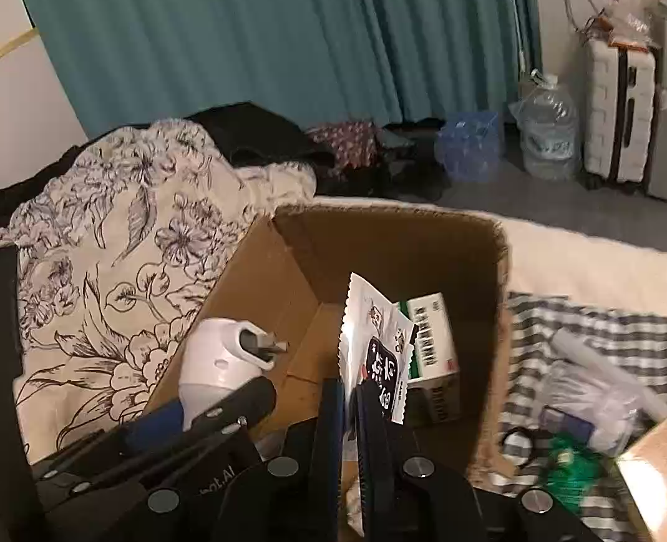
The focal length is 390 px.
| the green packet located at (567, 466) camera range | 23.2 centimetres |
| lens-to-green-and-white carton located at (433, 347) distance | 26.9 centimetres |
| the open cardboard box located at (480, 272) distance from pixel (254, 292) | 20.1 centimetres |
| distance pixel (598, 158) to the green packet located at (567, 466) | 148.8 centimetres |
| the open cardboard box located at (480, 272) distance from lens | 30.3 centimetres |
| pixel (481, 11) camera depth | 144.1 centimetres |
